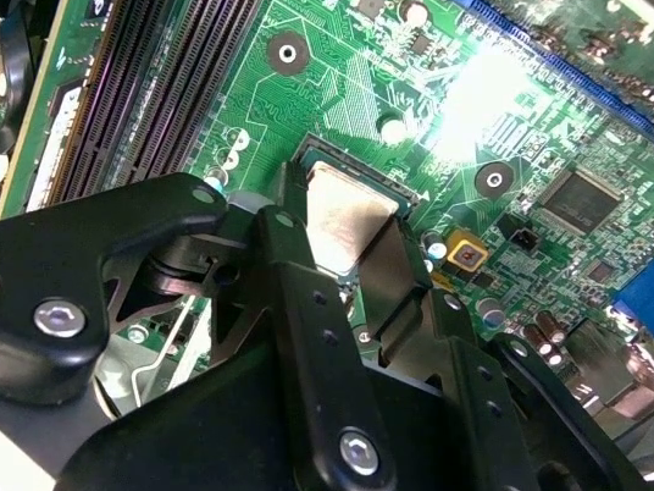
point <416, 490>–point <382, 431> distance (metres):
0.011
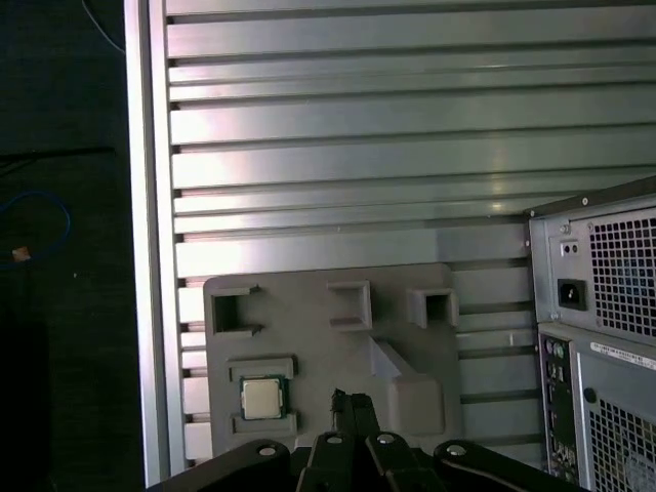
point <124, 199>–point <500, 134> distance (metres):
1.139
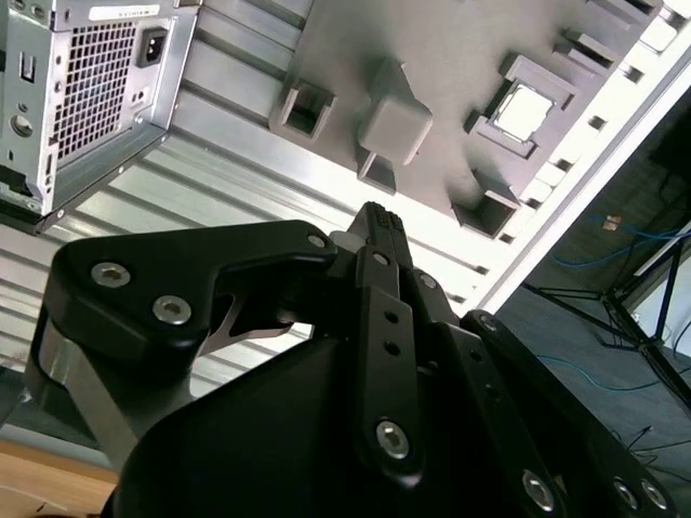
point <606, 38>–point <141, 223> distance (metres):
0.414
